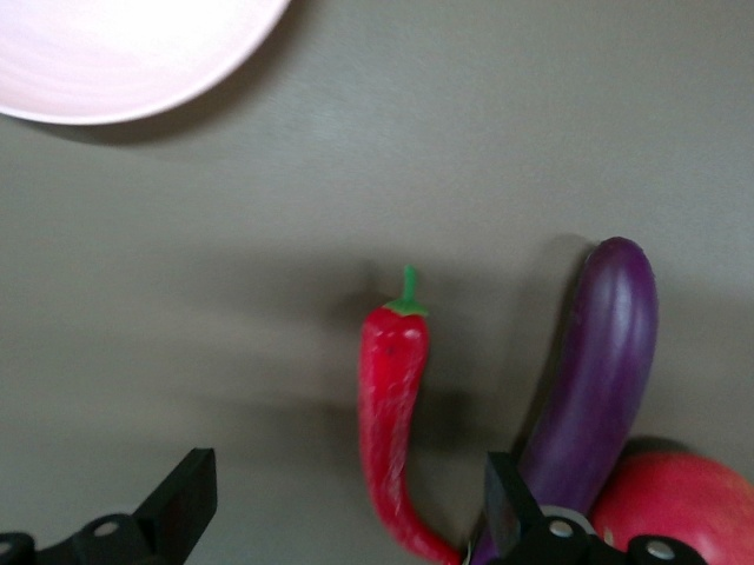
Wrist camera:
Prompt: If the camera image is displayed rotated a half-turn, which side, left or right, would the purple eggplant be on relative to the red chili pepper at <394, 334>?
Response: Left

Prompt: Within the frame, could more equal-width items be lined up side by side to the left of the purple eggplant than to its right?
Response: Yes

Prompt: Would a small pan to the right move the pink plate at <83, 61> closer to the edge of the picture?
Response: Yes

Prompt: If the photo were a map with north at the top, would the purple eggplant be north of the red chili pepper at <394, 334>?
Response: No

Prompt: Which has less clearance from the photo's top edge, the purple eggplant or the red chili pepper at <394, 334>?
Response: The red chili pepper

